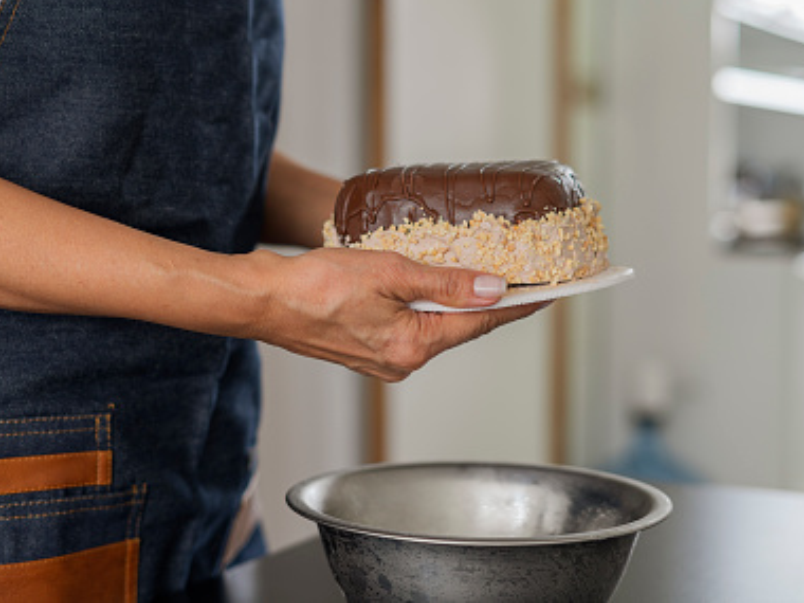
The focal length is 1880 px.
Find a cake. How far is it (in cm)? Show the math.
Pixel: (477, 218)
Edges: (335, 206), (606, 235)
Span in the image = sqrt((606 - 335)^2 + (235 - 206)^2) = 273 px
True span: about 17.9 cm
Depth = focal length * true span / span in the image = 1880 * 17.9 / 273 = 123.3 cm
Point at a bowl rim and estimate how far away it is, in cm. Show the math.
Pixel: (422, 538)
Edges: (286, 500), (671, 508)
Span in the image = sqrt((671 - 286)^2 + (508 - 500)^2) = 385 px
True span: about 22.2 cm
Depth = focal length * true span / span in the image = 1880 * 22.2 / 385 = 108.4 cm
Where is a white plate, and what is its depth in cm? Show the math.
Pixel: (542, 290)
Edges: (411, 307), (631, 276)
Span in the image = sqrt((631 - 411)^2 + (307 - 276)^2) = 222 px
True span: about 13.9 cm
Depth = focal length * true span / span in the image = 1880 * 13.9 / 222 = 117.7 cm
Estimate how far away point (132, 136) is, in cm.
123.6
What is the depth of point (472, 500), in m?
1.180
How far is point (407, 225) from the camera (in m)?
1.239
